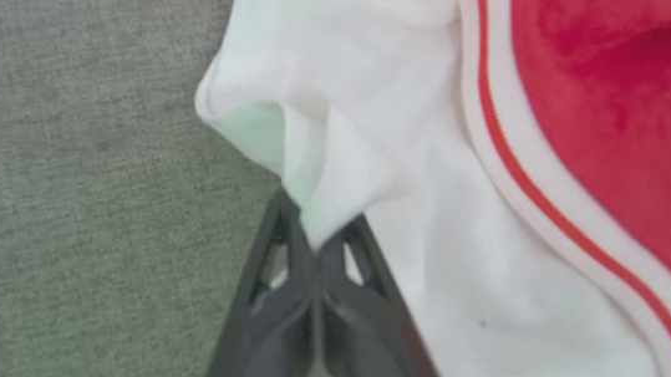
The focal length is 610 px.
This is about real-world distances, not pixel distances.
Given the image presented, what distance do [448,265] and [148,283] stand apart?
0.209 feet

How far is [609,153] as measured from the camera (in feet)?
0.421

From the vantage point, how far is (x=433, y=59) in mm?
123

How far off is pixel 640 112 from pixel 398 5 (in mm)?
59

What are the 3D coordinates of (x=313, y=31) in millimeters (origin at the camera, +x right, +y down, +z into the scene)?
(-5, -31, 120)

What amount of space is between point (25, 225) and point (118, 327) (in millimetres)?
29

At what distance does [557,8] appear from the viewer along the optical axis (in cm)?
13.0

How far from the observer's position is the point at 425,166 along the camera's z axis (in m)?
0.118

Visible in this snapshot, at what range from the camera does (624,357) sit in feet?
0.363

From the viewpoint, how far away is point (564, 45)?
133 mm

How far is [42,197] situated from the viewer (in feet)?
0.427

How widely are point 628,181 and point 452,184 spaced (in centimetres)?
3.8

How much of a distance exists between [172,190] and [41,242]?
0.096 ft

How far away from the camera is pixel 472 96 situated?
0.121 metres

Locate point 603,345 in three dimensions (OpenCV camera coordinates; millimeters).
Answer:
(47, 27, 112)

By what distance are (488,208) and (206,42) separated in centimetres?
7.3

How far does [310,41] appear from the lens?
0.391 ft

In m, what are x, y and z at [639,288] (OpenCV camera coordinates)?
(0.054, 0.017, 0.111)
